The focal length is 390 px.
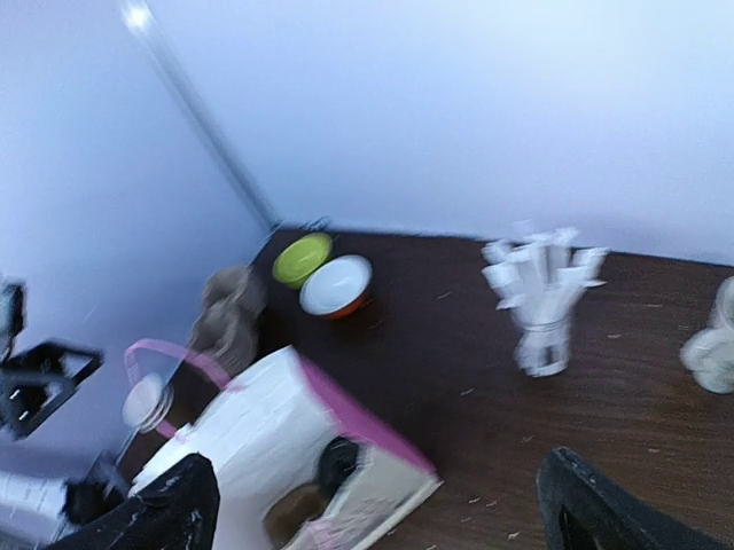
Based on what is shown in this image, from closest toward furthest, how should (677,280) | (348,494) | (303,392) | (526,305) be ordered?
(348,494), (303,392), (526,305), (677,280)

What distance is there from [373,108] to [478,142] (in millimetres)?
179

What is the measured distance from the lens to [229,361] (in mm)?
597

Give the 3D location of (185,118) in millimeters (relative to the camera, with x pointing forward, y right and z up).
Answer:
(769, -425, 349)

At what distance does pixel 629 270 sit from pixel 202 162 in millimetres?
898

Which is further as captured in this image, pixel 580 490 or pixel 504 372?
pixel 504 372

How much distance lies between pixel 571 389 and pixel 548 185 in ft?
0.998

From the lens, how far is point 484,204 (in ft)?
2.103

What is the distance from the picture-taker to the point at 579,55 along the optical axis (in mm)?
379

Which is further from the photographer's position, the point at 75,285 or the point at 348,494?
the point at 75,285

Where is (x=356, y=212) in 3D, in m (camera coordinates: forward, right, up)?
(0.819, -0.034, 0.126)

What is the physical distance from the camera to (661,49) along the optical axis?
1.032 ft

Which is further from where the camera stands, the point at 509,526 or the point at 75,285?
the point at 75,285

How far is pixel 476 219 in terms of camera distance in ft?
2.222

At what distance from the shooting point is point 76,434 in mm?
607

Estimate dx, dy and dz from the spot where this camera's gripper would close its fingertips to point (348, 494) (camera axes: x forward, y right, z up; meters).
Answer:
(0.211, -0.023, -0.141)

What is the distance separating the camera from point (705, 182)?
0.393 meters

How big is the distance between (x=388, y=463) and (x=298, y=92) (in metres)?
0.599

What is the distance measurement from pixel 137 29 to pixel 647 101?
92.9 cm

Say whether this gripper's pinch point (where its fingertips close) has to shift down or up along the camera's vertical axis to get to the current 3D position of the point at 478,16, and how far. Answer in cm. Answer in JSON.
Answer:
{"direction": "up", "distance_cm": 37.6}

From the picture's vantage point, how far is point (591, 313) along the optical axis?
1.658 feet

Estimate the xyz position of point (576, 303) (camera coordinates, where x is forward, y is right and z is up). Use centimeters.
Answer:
(52.7, 30.5, -4.7)

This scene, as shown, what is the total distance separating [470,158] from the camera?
23.06 inches

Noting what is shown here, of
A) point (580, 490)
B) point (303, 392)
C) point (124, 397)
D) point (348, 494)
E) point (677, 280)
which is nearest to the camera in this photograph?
point (580, 490)

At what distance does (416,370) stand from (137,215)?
2.092 feet

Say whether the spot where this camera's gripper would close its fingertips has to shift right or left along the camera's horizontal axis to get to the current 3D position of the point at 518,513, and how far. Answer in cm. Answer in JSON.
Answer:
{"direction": "right", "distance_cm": 16.9}

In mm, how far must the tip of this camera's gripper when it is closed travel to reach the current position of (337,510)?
271
